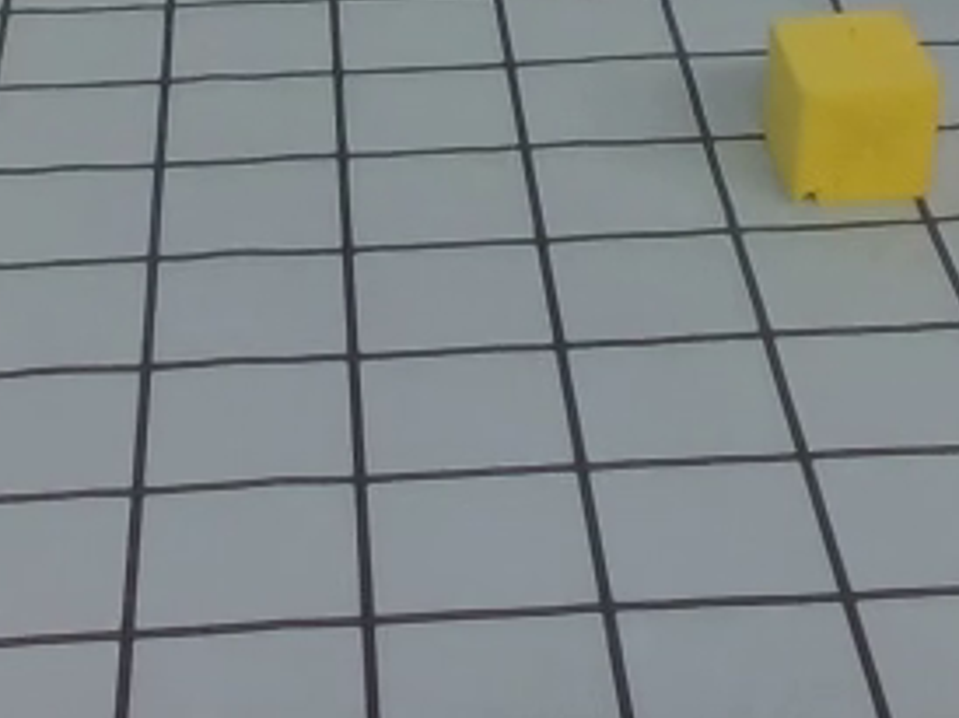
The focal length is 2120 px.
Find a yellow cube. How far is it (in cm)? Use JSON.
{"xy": [855, 89], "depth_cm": 49.2}
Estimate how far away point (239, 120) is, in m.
0.548
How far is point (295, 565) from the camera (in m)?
0.422
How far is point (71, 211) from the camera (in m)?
0.519
